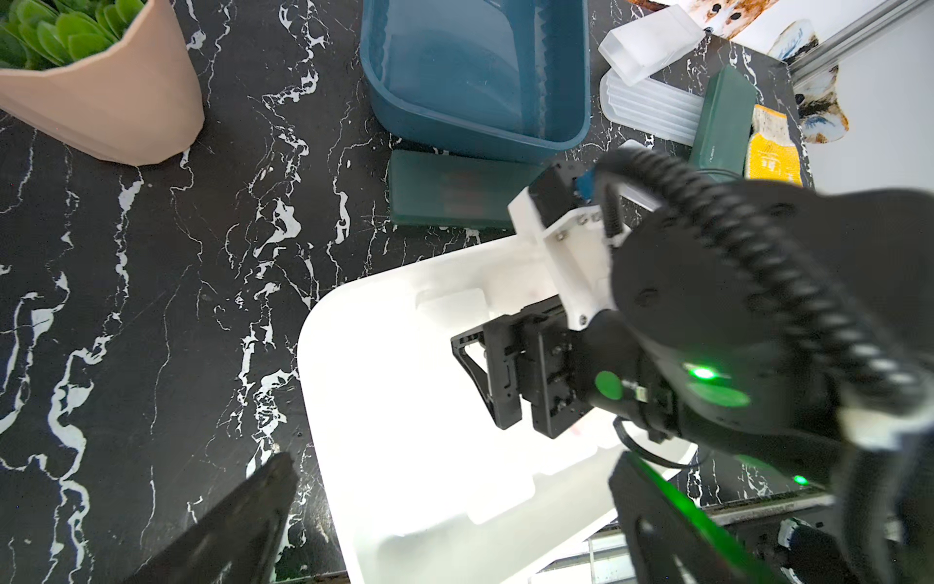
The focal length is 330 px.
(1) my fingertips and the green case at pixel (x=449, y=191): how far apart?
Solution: I estimate 28.7 centimetres.
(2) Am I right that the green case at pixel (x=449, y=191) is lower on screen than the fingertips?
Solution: No.
